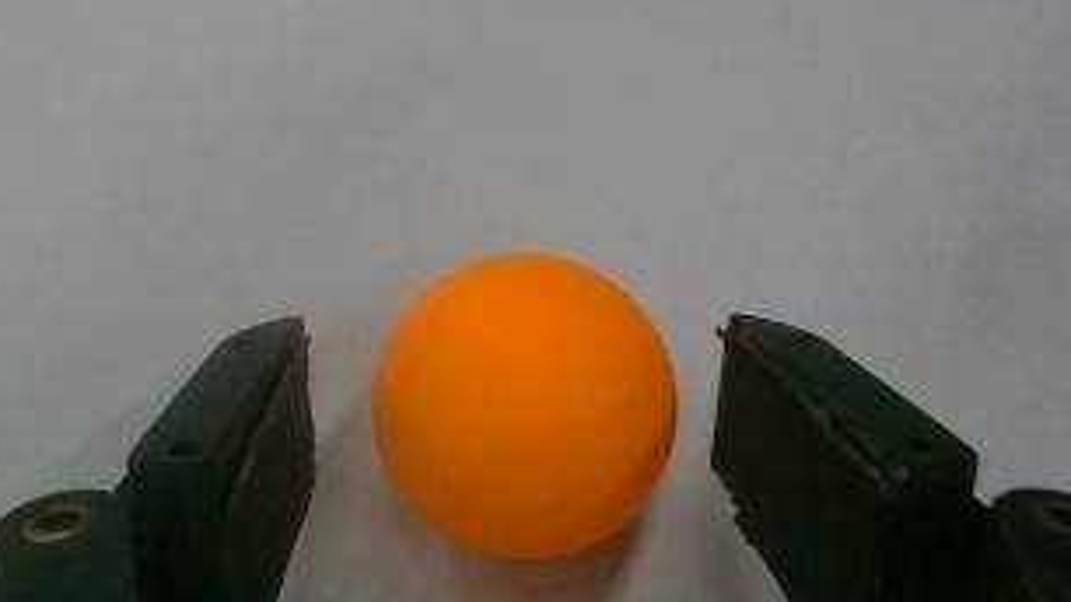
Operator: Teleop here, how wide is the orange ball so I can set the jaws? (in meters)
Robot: About 0.037 m.
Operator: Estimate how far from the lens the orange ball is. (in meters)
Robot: About 0.085 m.
